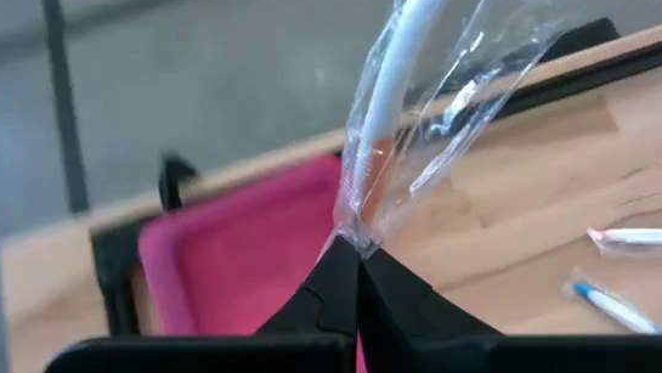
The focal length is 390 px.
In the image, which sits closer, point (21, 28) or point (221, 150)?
point (221, 150)

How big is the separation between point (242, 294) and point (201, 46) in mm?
1296

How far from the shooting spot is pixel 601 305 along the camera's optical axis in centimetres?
35.4

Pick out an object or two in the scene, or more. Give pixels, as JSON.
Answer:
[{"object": "wrapped toothbrush", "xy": [394, 96]}]

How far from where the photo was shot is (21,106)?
141.8cm

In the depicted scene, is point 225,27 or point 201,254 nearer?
point 201,254

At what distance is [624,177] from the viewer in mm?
385

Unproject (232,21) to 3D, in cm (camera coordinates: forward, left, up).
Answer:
(145.5, 37.0, 61.9)

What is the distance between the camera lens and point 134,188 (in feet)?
4.305

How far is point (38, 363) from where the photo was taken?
0.364 meters

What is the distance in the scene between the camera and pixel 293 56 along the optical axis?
140.5 cm

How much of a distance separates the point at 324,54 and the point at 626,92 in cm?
111.2

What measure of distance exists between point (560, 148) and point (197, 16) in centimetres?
143.8

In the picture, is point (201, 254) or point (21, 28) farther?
point (21, 28)

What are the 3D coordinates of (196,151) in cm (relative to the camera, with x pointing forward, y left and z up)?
(133.5, 46.4, 12.1)

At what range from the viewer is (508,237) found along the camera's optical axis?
0.376 metres

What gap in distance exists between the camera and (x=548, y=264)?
36.8 centimetres

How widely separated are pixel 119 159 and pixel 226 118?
1.315 ft
